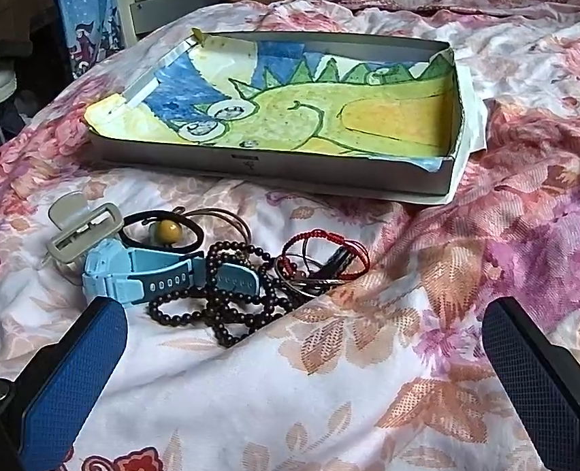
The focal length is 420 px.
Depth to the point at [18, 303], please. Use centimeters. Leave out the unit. 22.6
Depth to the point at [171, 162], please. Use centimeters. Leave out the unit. 36.1
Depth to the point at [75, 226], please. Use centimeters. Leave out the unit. 27.7
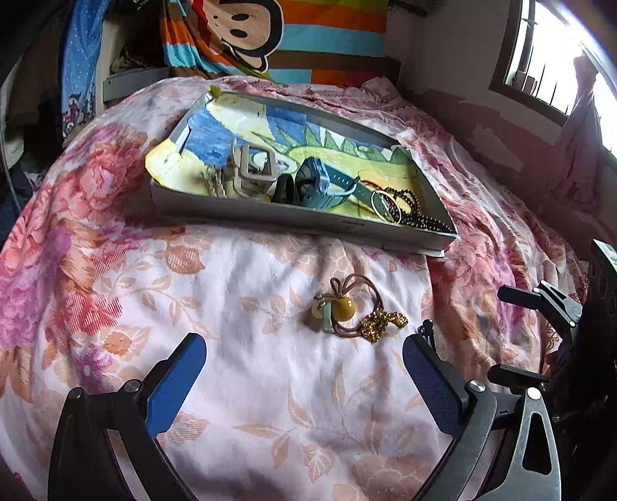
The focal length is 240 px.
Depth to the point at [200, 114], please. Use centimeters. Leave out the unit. 25.6
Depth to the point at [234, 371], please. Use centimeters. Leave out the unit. 12.7
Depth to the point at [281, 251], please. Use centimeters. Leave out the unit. 19.3
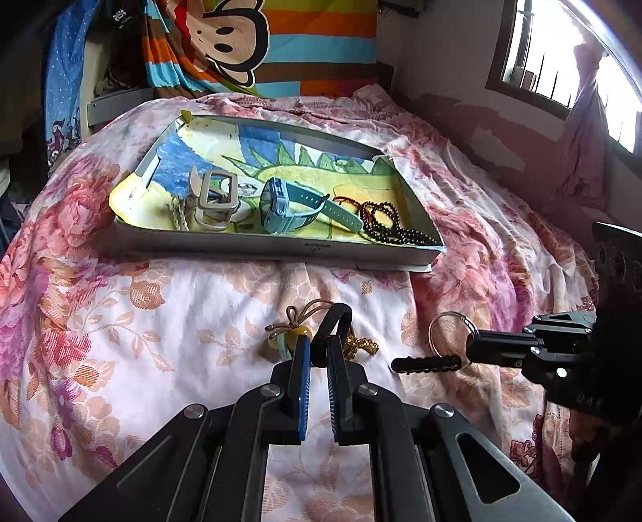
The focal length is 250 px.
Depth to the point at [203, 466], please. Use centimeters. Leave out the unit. 4.8
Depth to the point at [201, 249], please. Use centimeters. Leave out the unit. 19.0
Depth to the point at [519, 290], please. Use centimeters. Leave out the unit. 27.2
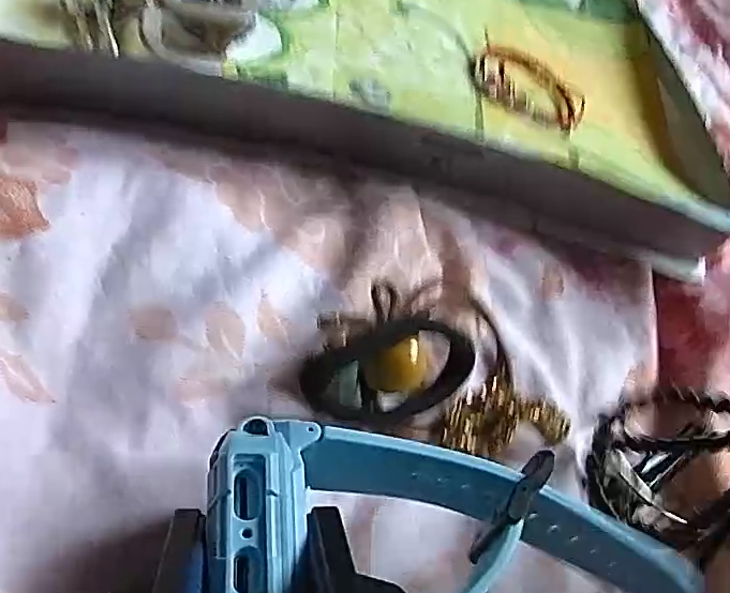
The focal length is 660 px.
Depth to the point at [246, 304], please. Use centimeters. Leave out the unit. 17.8
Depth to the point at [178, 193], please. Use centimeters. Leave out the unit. 19.2
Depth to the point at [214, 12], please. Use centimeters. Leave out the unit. 20.7
